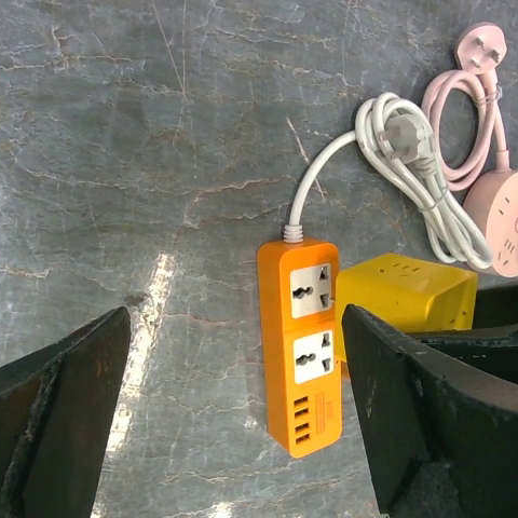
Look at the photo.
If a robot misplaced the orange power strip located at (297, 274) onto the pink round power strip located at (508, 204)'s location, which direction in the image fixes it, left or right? left
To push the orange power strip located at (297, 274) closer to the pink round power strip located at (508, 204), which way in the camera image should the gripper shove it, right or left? right
